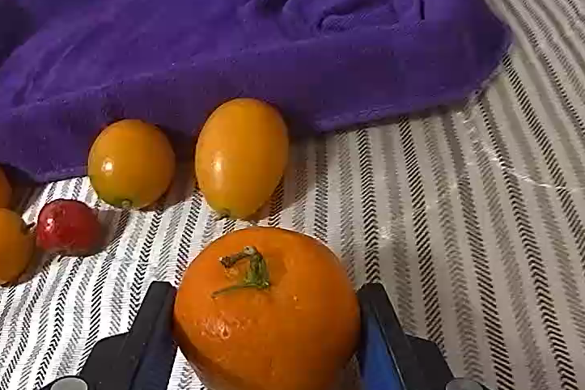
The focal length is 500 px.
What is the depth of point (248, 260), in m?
0.105
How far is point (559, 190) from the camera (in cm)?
13.8
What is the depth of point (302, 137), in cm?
18.6
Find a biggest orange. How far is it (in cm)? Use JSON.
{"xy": [267, 310], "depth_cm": 9.7}
